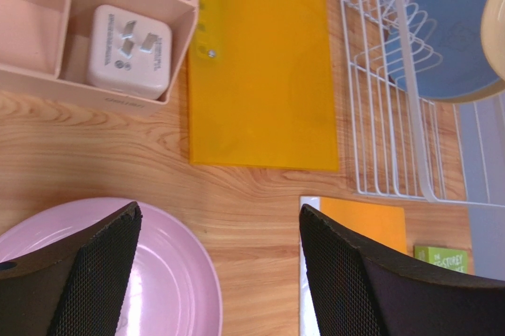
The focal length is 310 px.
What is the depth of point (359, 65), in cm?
49.0
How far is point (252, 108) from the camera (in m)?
0.344
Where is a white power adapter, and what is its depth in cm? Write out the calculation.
Position in the image: (131, 38)
Opposite edges: (90, 43), (170, 61)
Size in pixels = sqrt((170 - 90)^2 + (61 - 43)^2) = 82 px
Actual size ≈ 5.6 cm
Depth = focal length * actual size / size in pixels = 310 * 5.6 / 82 = 21.2 cm
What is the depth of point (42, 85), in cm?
21.6
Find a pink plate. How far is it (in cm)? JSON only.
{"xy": [173, 300], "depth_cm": 27.1}
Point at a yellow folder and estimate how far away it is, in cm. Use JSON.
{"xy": [263, 114], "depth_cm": 35.4}
